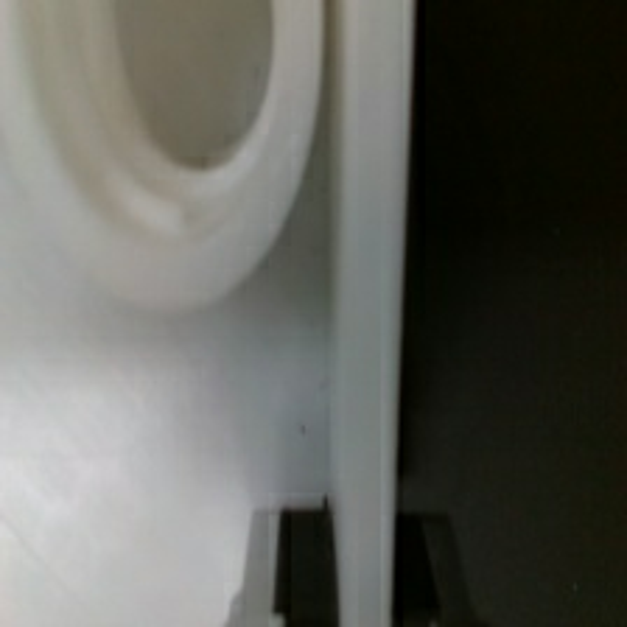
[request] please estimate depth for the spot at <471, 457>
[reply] 12.0 cm
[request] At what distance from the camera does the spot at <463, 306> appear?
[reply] 11.2 cm
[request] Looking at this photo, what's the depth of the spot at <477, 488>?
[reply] 12.2 cm
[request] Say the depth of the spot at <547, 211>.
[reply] 10.8 cm
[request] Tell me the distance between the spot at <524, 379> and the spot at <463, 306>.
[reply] 2.1 cm
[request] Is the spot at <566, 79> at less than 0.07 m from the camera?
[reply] No
